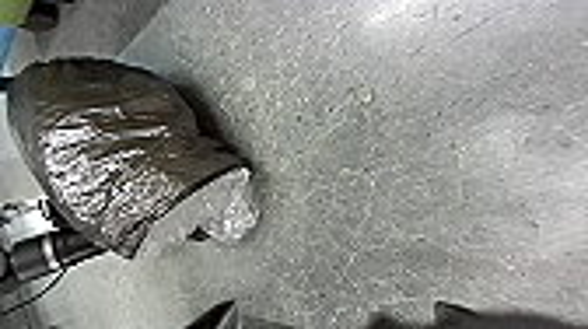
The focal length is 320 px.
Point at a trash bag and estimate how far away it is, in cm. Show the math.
Position in the image: (120, 155)
Endpoints: (46, 190), (169, 86)
Size in pixels = √((169 − 46)² + (190 − 86)²) = 161 px
Physical size ≈ 18.6 cm
Depth = focal length × physical size / size in pixels = 320 × 18.6 / 161 = 37.0 cm
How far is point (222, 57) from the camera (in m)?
0.42
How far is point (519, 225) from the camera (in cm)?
25.7
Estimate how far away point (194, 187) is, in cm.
36.5
